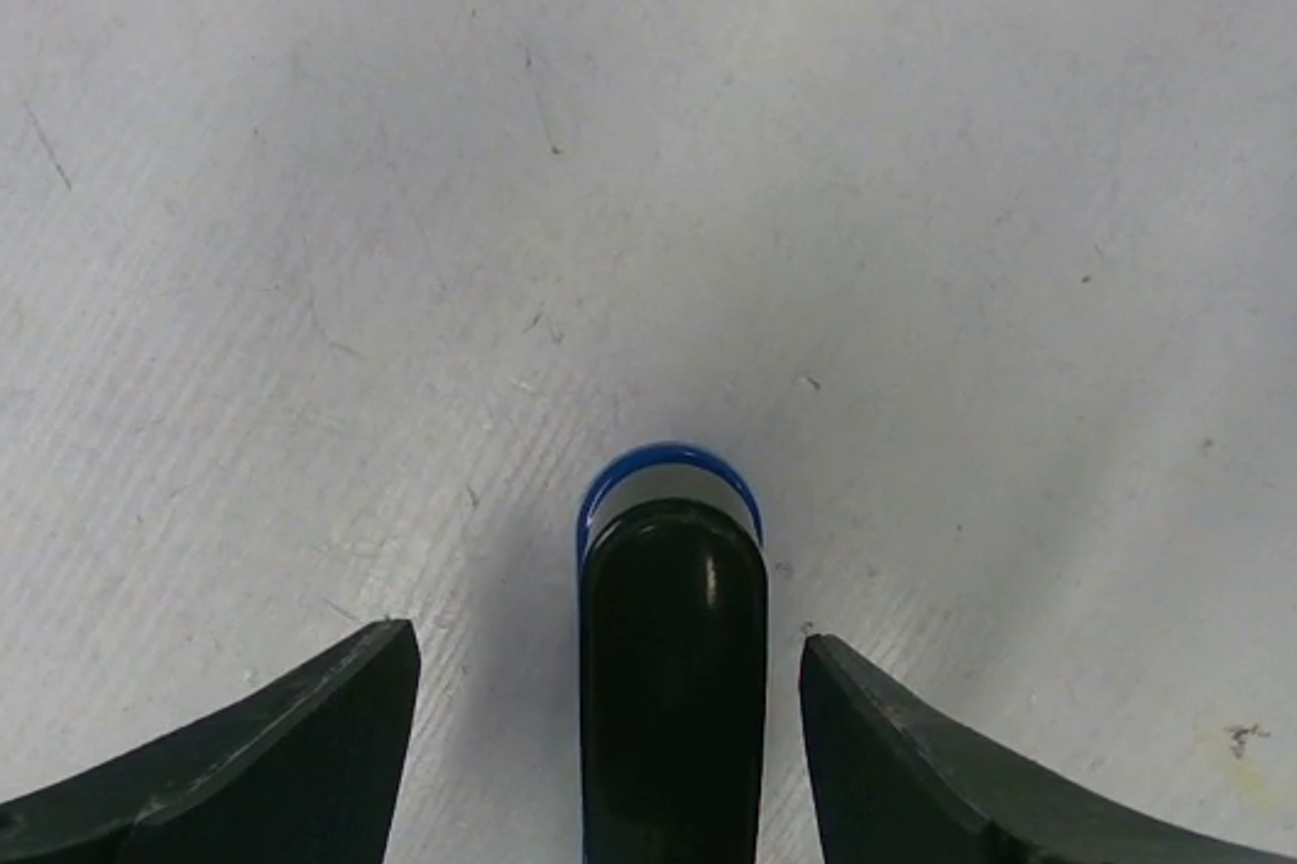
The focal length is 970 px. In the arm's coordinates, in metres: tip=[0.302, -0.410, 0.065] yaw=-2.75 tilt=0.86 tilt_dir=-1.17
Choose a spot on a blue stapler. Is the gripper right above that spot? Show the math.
Blue stapler: at (671, 730)
Going straight down, the gripper lands at: (603, 652)
Gap right in the picture ~ 0.010 m
Gap up in the picture ~ -0.009 m
Picture right, in the arm's axes = (cos(yaw), sin(yaw)) = (cos(-2.75), sin(-2.75)) = (-0.924, -0.382)
Picture up, in the arm's axes = (-sin(yaw), cos(yaw)) = (0.382, -0.924)
Move = gap right * picture right + gap up * picture up = 0.010 * (-0.924, -0.382) + (-0.009) * (0.382, -0.924) = (-0.013, 0.004) m
Target = tip + move = (0.302, -0.410) + (-0.013, 0.004) = (0.289, -0.406) m
Length of the move = sqrt((-0.013)**2 + 0.004**2) = 0.014 m
Lined up (within 0.02 m)? 0.014 < 0.02, so yes
